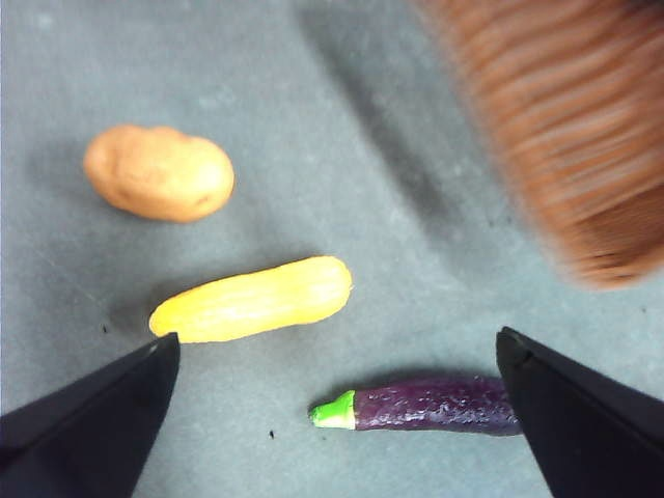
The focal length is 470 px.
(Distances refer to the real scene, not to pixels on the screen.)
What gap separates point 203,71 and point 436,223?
245mm

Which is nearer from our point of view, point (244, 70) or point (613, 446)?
point (613, 446)

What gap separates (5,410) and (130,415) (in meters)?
0.219

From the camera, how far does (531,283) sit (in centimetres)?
43.9

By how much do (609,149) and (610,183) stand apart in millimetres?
23

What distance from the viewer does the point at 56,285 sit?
30.0 cm

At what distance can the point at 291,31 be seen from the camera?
47.0 cm

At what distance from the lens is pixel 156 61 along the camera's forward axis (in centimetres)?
40.0

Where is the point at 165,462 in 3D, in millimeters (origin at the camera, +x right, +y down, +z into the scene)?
(-103, 125, 279)

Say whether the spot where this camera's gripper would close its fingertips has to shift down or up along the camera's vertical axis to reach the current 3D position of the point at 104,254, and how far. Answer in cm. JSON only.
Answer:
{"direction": "up", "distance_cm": 2.4}

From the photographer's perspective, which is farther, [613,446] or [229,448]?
[229,448]

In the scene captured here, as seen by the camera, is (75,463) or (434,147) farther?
(434,147)

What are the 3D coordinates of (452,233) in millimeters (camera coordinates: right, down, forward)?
(103, -15, 430)

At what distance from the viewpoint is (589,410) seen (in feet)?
0.305

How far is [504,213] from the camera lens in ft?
1.522

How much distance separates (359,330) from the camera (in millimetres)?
359

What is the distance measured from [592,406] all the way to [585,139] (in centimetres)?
28.7

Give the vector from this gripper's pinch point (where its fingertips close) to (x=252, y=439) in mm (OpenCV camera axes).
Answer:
(-55, 94, 169)

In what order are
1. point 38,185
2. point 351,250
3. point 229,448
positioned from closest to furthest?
point 229,448 → point 38,185 → point 351,250

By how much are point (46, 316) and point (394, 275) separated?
0.812ft

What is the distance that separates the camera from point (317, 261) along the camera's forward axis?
1.064 feet

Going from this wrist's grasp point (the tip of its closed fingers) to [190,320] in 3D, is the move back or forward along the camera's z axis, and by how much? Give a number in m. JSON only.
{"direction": "forward", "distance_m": 0.150}

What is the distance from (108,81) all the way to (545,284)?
1.367 ft

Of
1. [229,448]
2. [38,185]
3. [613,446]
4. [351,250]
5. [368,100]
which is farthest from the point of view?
[368,100]

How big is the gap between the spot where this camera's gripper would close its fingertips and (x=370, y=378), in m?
0.225

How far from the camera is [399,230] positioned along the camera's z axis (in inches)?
16.17

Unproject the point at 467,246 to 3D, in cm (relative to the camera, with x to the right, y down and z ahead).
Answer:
(11.6, -0.3, 43.0)
